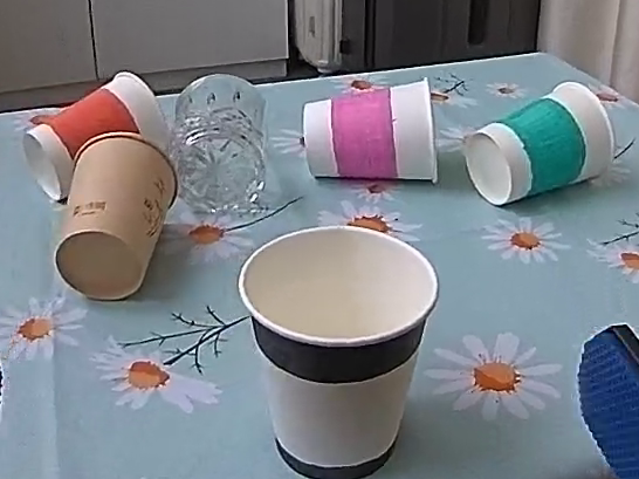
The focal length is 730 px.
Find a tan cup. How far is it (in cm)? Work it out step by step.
Location: (124, 183)
Endpoints: (67, 204), (160, 228)
Span in the image = sqrt((160 - 67)**2 + (228 - 204)**2) = 96 px
Actual span ~ 5.5 cm
Distance from the camera = focal length * actual span / span in the image = 730 * 5.5 / 96 = 41.8 cm
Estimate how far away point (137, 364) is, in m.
0.353
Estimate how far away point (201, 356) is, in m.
0.361
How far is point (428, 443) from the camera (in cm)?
30.4
